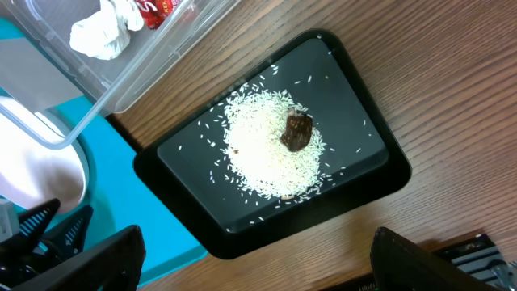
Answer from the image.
Is the black tray at (221, 221) wider than a width of 30 centimetres? Reply YES or NO.
Answer:
NO
If the black tray at (221, 221) is your reference, is the rice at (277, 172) up or down in this image?
Answer:
up
